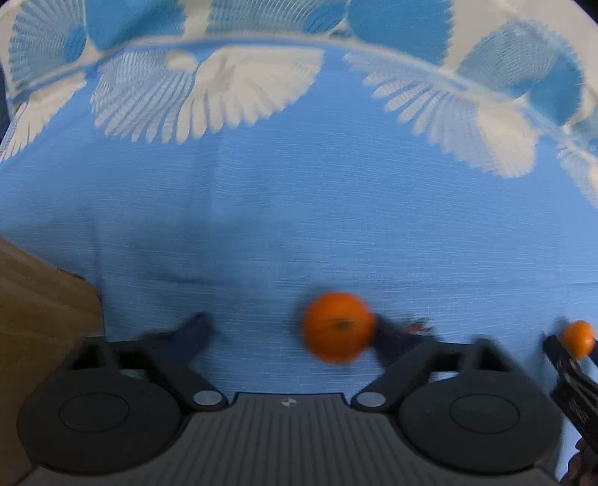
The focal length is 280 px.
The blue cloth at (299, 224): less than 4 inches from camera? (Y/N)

N.

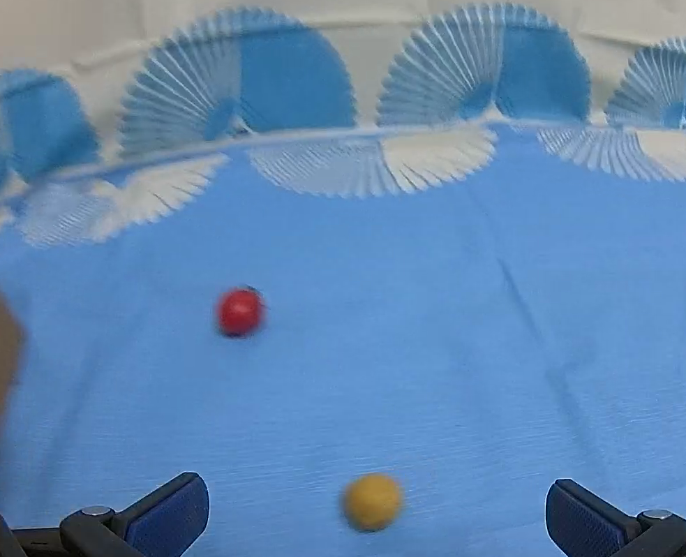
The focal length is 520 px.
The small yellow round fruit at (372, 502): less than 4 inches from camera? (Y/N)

N.

